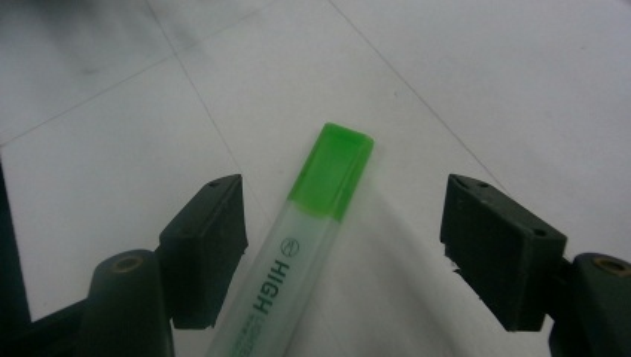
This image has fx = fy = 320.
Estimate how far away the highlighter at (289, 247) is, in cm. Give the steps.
Actual size ≈ 2.3 cm
Edge pixels: (268, 236), (322, 264)
Size in pixels = √((322 - 268)² + (264 - 236)²) = 61 px
Distance = focal length × actual size / size in pixels = 320 × 2.3 / 61 = 12.1 cm
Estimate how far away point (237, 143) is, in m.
0.158
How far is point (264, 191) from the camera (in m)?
0.148
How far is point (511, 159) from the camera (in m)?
0.141
